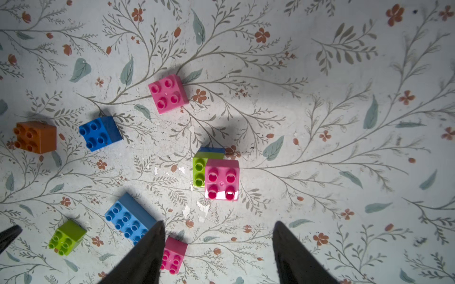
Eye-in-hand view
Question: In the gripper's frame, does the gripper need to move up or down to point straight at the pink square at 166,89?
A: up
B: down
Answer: A

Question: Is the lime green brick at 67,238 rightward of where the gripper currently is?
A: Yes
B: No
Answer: B

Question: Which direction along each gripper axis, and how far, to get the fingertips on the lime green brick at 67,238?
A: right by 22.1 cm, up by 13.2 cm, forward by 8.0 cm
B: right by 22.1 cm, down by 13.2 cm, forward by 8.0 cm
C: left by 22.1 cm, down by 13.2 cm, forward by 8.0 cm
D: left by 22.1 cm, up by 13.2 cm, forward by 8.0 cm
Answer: C

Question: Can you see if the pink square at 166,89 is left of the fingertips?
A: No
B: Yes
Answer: B

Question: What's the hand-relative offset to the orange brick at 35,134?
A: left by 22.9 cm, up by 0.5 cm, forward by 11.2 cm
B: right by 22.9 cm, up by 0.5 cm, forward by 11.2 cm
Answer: A

